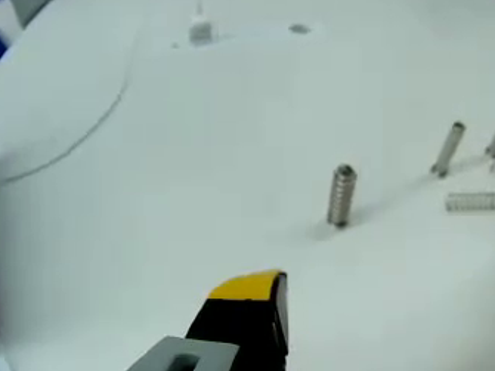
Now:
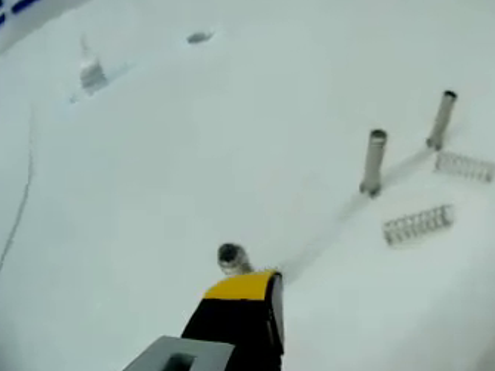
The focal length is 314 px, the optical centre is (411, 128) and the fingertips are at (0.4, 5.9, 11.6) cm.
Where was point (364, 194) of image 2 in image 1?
[433, 174]
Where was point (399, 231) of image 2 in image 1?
[458, 203]
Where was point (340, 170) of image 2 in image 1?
[417, 153]
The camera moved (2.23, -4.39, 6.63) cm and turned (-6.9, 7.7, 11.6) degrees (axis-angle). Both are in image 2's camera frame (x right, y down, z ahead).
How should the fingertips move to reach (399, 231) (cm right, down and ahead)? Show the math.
Match in image 1: (458, 203)
Lens distortion: small
Without the rotation = (458, 203) rotated by (6.9, -7.7, -11.6) degrees = (425, 157)
Parallax in y = 157 - 231 = -74 px
Pixels from centre = 157 - 128 = 29 px
Depth = (focal length * move down - pixels from centre * move ahead) / parallax = (314 * (-4.39) - 29 * 6.63) / (-74) = (-1378.46 - 192.27) / (-74) = -1570.73 / (-74) = 21.2 cm
Right of the camera ~ -0.8 cm
Down from the camera ~ 7.2 cm
Offset = (right, down, depth) - fingertips = (-0.8, 7.2, 21.2) - (0.4, 5.9, 11.6) = (-1.2, 1.3, 9.6) cm
Is that point where the fingertips would close? no
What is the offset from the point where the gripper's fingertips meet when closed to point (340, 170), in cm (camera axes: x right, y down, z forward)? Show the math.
Match in image 1: (417, 153)
Lens distortion: small
Without the rotation = (417, 153) rotated by (6.9, -7.7, -11.6) degrees = (376, 118)
Parallax in y = 118 - 170 = -52 px
Pixels from centre = 118 - 128 = -10 px
Depth = (focal length * move down - pixels from centre * move ahead) / parallax = (314 * (-4.39) - (-10) * 6.63) / (-52) = (-1378.46 - (-66.3)) / (-52) = -1312.16 / (-52) = 25.2 cm
Right of the camera ~ -5.8 cm
Down from the camera ~ 3.5 cm
Offset = (right, down, depth) - fingertips = (-5.8, 3.5, 25.2) - (0.4, 5.9, 11.6) = (-6.2, -2.4, 13.6) cm
Is that point where the fingertips would close? no
